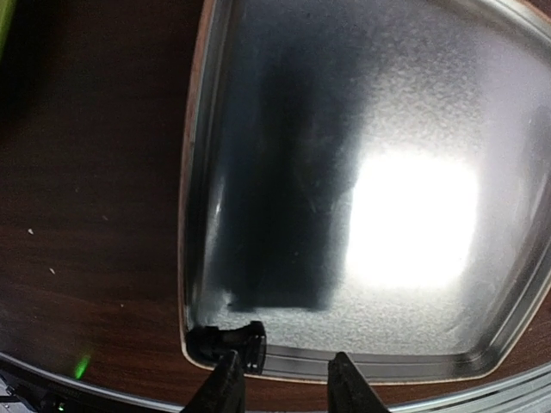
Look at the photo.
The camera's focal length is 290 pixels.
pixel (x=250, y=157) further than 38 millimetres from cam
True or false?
True.

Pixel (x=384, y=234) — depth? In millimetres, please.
Around 102 millimetres.

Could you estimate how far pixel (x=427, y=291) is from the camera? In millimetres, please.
Around 113 millimetres.

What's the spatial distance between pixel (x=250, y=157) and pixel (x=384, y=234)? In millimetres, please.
Around 55 millimetres.

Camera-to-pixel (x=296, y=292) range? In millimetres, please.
Around 112 millimetres.

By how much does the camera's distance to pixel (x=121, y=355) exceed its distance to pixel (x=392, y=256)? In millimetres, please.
Around 27 millimetres.

